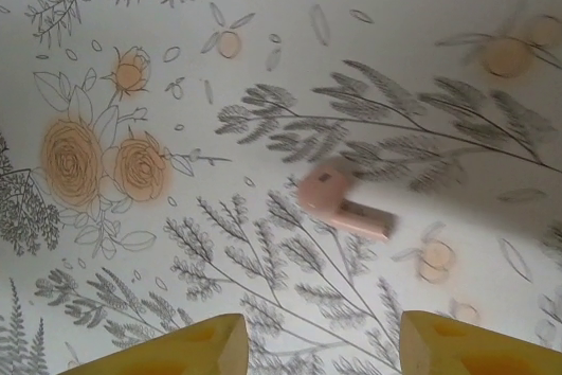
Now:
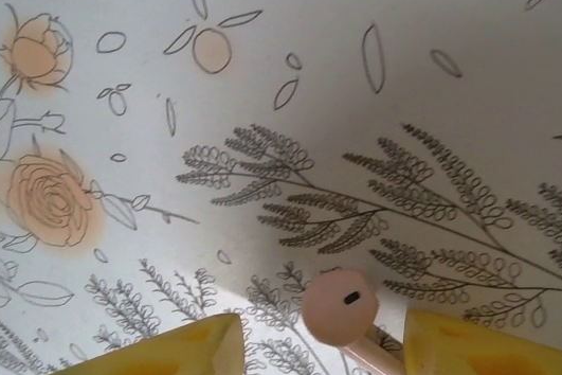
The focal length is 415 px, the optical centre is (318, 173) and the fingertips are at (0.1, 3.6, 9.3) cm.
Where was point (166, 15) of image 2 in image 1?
[201, 30]
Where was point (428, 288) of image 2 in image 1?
[382, 171]
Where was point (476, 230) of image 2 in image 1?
[404, 120]
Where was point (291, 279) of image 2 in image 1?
[293, 186]
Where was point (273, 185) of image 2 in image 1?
[274, 121]
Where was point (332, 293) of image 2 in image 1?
[315, 180]
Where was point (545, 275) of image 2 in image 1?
[456, 142]
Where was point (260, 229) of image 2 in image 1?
[270, 154]
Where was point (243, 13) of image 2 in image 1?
[243, 17]
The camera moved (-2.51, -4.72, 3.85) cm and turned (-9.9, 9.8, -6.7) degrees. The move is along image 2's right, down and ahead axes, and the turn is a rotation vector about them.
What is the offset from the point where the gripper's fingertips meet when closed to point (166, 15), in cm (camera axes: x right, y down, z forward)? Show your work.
In image 1: (201, 30)
Lens distortion: small
Corrected for the turn = (201, 30) rotated by (9.9, -9.8, 6.7) degrees = (131, -89)
Parallax in y = -89 - 15 = -104 px
Pixels from centre = -89 - 173 = -262 px
Depth = (focal length · move down - pixels from centre · move ahead) / parallax = (415 · (-4.72) - (-262) · 3.85) / (-104) = (-1958.8 - (-1008.7)) / (-104) = -950.1 / (-104) = 9.1 cm
Right of the camera = (x - centre x) · depth / focal length = (166 - 318) · 9.1 / 415 = -3.3 cm
Down from the camera = (y - centre y) · depth / focal length = (15 - 173) · 9.1 / 415 = -3.5 cm
From the fingertips = (right, down, depth) - fingertips = (-3.3, -3.5, 9.1) - (0.1, 3.6, 9.3) = (-3.4, -7.1, -0.2) cm
Would the fingertips close on that exact spot? no
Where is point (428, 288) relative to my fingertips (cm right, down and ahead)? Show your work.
In image 1: (382, 171)
Lens distortion: small
Corrected for the turn = (382, 171) rotated by (9.9, -9.8, 6.7) degrees = (315, 102)
Parallax in y = 102 - 288 = -186 px
Pixels from centre = 102 - 173 = -71 px
Depth = (focal length · move down - pixels from centre · move ahead) / parallax = (415 · (-4.72) - (-71) · 3.85) / (-186) = (-1958.8 - (-273.35)) / (-186) = -1685.45 / (-186) = 9.1 cm
Right of the camera = (x - centre x) · depth / focal length = (428 - 318) · 9.1 / 415 = 2.4 cm
Down from the camera = (y - centre y) · depth / focal length = (288 - 173) · 9.1 / 415 = 2.5 cm
From the fingertips = (right, down, depth) - fingertips = (2.4, 2.5, 9.1) - (0.1, 3.6, 9.3) = (2.3, -1.1, -0.2) cm
Would the fingertips close on that exact spot? maybe
